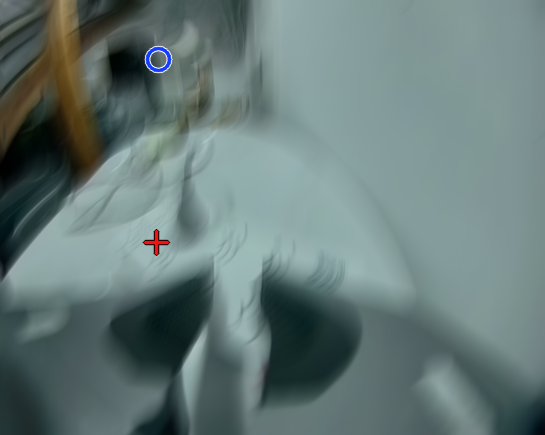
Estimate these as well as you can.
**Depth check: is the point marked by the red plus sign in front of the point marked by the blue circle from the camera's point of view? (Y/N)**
Y

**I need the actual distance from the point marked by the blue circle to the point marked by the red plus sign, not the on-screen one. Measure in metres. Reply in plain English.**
Looks like 5.221 meters.

